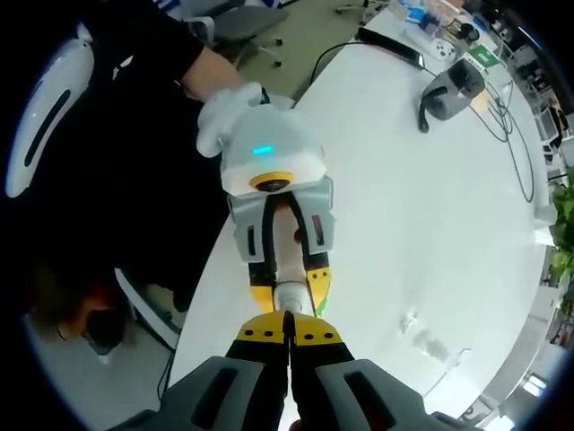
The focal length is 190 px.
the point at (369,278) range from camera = 24 cm
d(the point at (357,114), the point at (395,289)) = 27 cm
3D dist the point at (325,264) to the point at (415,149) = 24 cm
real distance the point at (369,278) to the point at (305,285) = 13 cm
